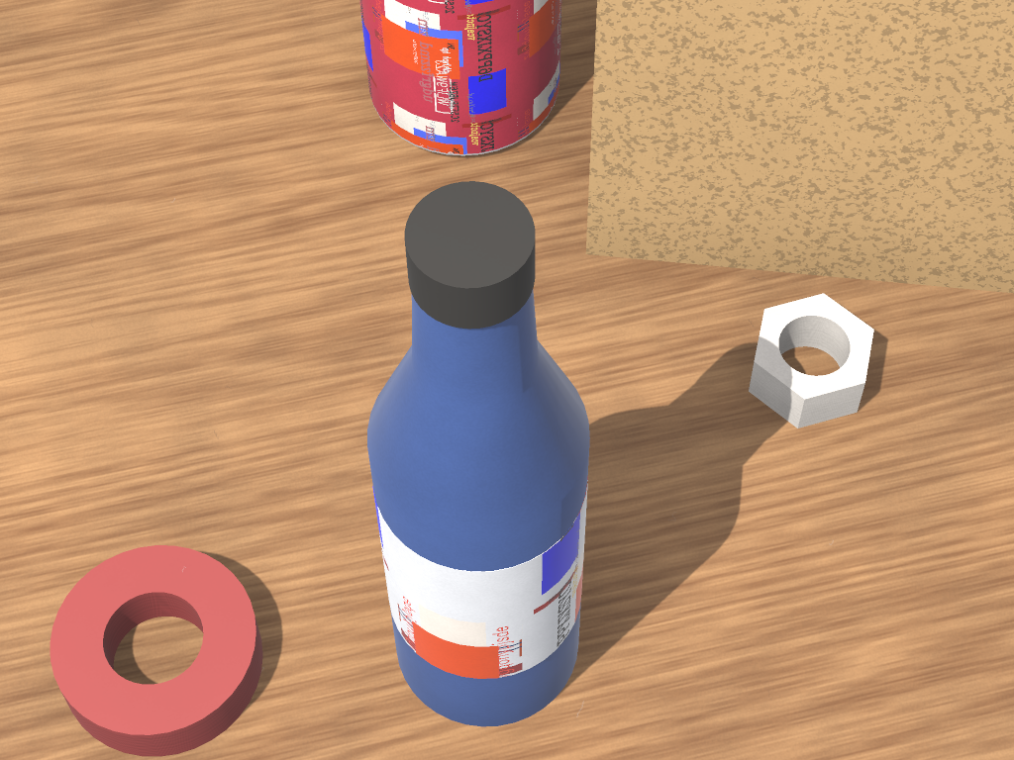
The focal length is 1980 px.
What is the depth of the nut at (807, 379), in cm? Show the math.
Real size ≈ 4.9 cm
Opposite edges: (798, 428), (825, 294)
Size in pixels = √((825 − 798)² + (428 − 294)²) = 137 px
Distance from the camera = focal length × real size ÷ size in pixels = 1980 × 4.9 ÷ 137 = 70.8 cm
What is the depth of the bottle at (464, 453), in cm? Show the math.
Real size ≈ 5.8 cm
Opposite edges: (368, 453), (588, 453)
Size in pixels = 588 − 368 = 220 px
Distance from the camera = focal length × real size ÷ size in pixels = 1980 × 5.8 ÷ 220 = 52.2 cm
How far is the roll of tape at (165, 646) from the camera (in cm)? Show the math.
Real size ≈ 6.5 cm
Opposite edges: (64, 697), (250, 604)
Size in pixels = √((250 − 64)² + (697 − 604)²) = 208 px
Distance from the camera = focal length × real size ÷ size in pixels = 1980 × 6.5 ÷ 208 = 61.9 cm
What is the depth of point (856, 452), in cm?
68.7
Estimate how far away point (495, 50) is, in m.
0.70
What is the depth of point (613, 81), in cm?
64.6
